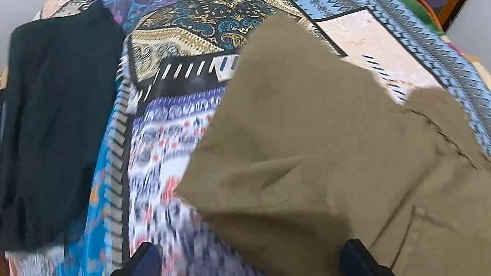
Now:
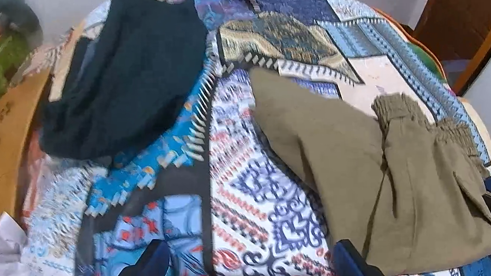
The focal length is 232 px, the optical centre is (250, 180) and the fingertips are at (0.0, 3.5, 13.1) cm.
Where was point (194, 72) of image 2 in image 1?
[104, 115]
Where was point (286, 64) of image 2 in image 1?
[226, 61]
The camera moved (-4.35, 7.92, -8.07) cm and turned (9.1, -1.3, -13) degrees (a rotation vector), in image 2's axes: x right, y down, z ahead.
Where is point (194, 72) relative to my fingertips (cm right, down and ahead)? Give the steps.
In image 1: (104, 115)
Lens distortion: too large to triangulate
Depth ≈ 26.0 cm
Right of the camera ≈ -7.0 cm
Down from the camera ≈ -13.4 cm
From the fingertips = (right, down, depth) - fingertips = (-7.0, -13.4, 26.0) - (0.0, 3.5, 13.1) = (-7.0, -16.9, 12.9) cm
Between the fingers? no
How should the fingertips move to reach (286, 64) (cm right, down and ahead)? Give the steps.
In image 1: (226, 61)
Lens distortion: too large to triangulate
Depth ≈ 27.6 cm
Right of the camera ≈ 4.7 cm
Down from the camera ≈ -15.3 cm
From the fingertips = (right, down, depth) - fingertips = (4.7, -15.3, 27.6) - (0.0, 3.5, 13.1) = (4.7, -18.8, 14.5) cm
Between the fingers? no
